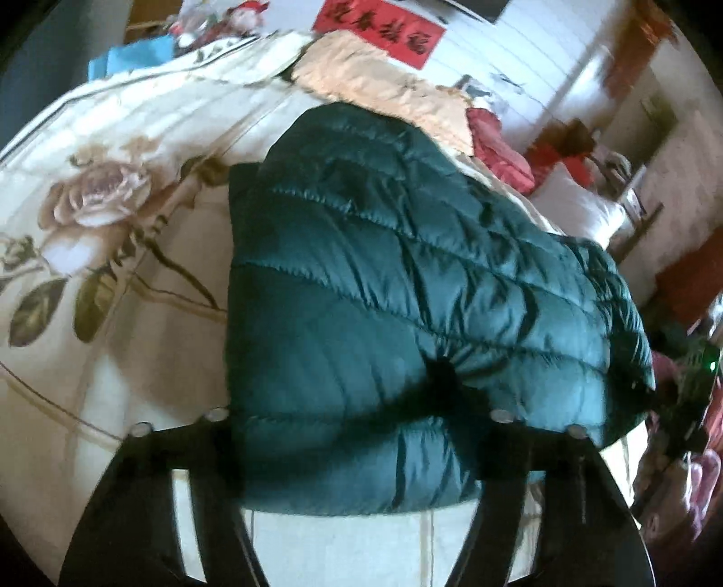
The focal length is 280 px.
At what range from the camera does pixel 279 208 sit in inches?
4.31

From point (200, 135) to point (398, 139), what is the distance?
0.874 feet

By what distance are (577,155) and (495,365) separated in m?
1.435

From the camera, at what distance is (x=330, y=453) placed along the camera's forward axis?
3.21 inches

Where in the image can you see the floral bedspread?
[113, 226]

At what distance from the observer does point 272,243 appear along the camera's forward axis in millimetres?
101

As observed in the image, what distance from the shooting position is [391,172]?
0.453 ft

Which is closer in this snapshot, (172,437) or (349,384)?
(172,437)

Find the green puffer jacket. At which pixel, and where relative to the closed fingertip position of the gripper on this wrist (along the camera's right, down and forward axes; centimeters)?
(384, 294), offset (1.1, -3.5, -2.2)

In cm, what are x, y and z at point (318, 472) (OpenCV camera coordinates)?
(-1.3, 5.8, 7.8)

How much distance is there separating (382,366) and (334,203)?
0.230ft

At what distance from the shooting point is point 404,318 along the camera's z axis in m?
0.110

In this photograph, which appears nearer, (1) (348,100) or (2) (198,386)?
(2) (198,386)

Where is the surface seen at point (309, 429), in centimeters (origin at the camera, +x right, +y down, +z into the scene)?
(-1.6, 4.4, 8.3)

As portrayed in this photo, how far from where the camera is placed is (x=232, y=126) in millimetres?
303

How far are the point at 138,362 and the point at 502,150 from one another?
1.136 meters

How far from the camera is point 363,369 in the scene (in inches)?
3.78

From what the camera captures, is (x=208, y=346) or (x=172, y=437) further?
(x=208, y=346)

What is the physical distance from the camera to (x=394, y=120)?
0.556 ft
